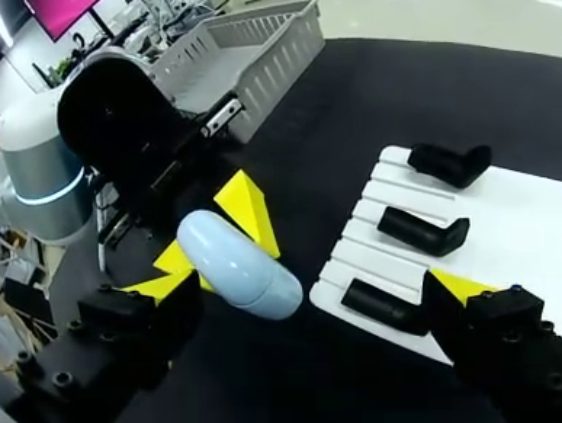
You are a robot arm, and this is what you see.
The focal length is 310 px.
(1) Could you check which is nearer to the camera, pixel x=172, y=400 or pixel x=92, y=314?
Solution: pixel x=92, y=314
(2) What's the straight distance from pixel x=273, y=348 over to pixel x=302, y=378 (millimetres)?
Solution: 36
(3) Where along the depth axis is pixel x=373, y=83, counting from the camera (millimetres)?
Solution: 326
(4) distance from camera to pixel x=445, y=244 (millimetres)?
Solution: 182
